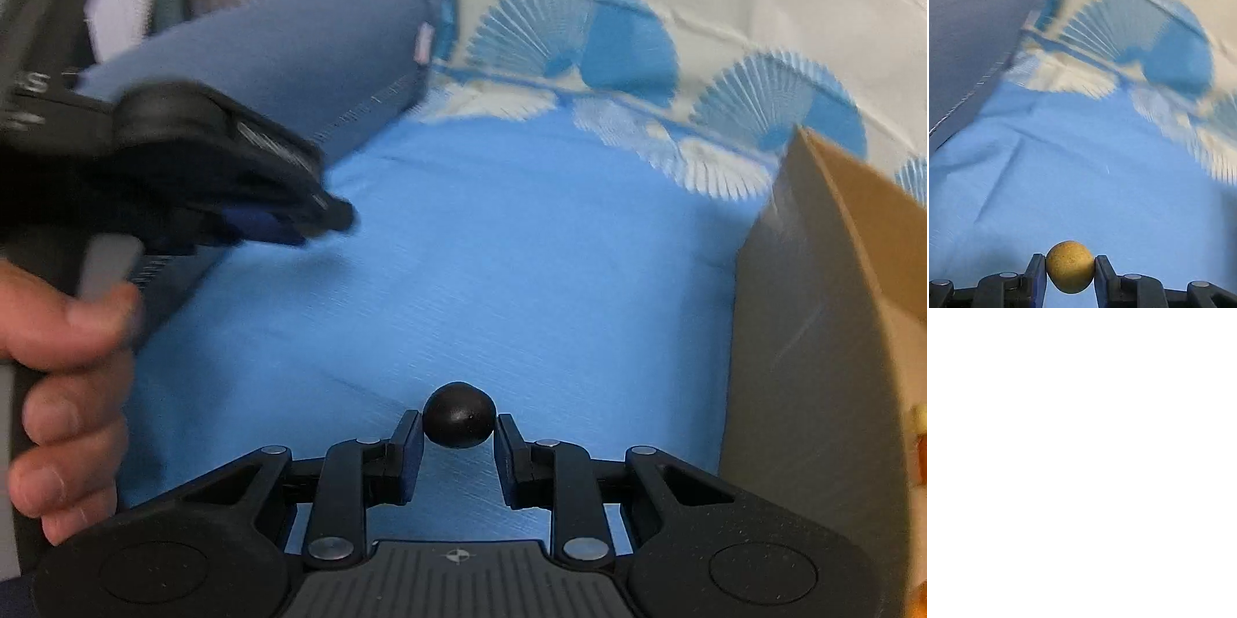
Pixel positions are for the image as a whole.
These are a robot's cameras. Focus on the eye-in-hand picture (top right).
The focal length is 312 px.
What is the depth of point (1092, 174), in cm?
33.4
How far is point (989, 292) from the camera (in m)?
0.09
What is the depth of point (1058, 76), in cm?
45.6
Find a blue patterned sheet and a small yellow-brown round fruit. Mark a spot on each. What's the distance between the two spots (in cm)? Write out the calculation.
Blue patterned sheet: at (1080, 192), depth ~ 31.0 cm
Small yellow-brown round fruit: at (1070, 266), depth ~ 13.7 cm
Difference across the image ~ 3.2 cm
Depth difference = 31.0 - 13.7 = 17.3 cm
Straight-line distance = sqrt(difference across the image**2 + depth difference**2) = sqrt(3.2**2 + 17.3**2) = 17.6 cm
